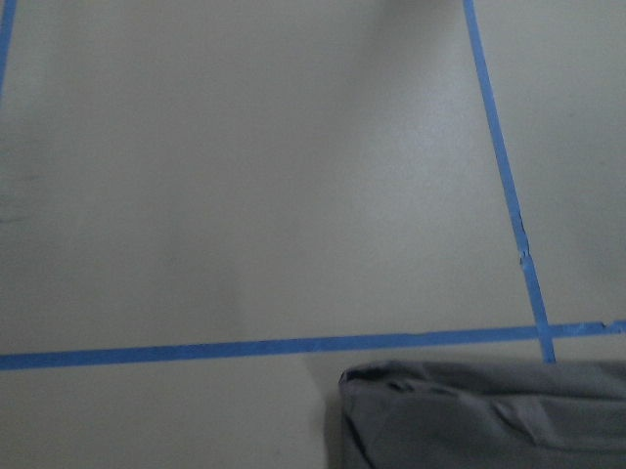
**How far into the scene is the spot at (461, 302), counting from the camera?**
Roughly 33.2 cm from the viewpoint.

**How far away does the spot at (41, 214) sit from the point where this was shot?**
The spot at (41, 214) sits about 32.3 cm away.

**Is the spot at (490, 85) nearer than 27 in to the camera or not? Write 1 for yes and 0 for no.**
1

